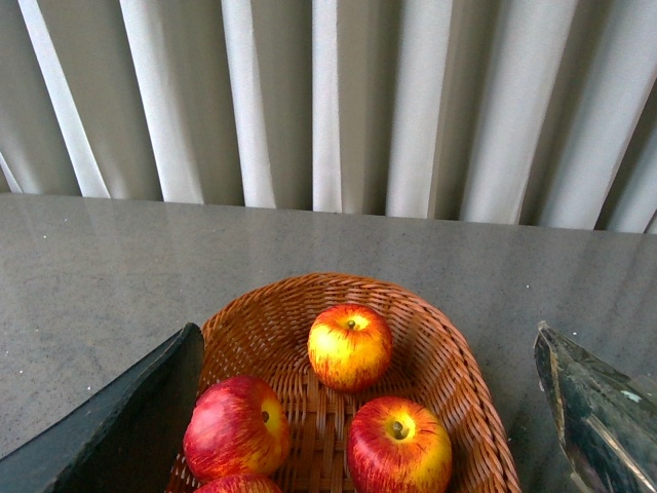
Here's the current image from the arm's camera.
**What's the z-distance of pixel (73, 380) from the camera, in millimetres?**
Estimated at 400 millimetres.

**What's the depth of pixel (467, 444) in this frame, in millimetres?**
Maybe 284 millimetres.

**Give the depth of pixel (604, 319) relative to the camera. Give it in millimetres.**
Its depth is about 471 millimetres.

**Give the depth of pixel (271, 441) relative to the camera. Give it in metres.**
That's 0.269 metres.

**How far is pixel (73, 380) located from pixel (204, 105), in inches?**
It's about 17.4 inches.

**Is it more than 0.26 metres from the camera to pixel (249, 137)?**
yes

